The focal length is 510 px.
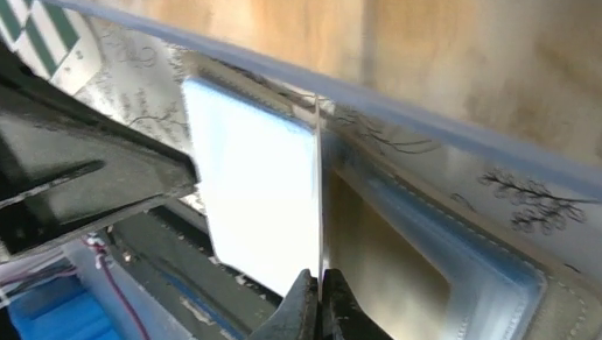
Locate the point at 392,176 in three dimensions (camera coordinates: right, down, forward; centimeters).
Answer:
(2.6, 0.2, 14.2)

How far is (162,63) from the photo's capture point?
227 millimetres

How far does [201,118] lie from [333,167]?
55 millimetres

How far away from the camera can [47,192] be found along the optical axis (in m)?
0.209

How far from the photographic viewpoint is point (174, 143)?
258mm

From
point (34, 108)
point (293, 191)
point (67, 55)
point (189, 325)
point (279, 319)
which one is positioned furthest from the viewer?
point (189, 325)

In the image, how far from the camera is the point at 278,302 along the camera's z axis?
0.246m

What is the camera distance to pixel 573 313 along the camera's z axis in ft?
0.365

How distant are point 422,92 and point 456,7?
22mm

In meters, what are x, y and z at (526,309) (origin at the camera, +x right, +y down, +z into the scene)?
(0.056, 0.034, 0.119)

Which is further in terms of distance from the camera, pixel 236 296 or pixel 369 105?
pixel 236 296

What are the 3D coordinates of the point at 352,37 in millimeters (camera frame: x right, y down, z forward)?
(14, -34, 133)

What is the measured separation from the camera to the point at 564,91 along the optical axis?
0.096 metres

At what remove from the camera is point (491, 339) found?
132mm

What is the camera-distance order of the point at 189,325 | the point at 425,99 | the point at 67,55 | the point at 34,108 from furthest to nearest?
the point at 189,325 → the point at 67,55 → the point at 34,108 → the point at 425,99

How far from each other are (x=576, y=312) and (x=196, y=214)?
21.1 cm

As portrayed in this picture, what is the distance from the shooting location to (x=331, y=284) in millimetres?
123

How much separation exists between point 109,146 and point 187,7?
60 mm

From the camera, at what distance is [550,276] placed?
0.369ft

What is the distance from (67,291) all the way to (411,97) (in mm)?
861

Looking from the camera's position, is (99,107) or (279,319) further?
(99,107)

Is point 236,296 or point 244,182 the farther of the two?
point 236,296

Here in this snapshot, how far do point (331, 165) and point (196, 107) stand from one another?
56 millimetres
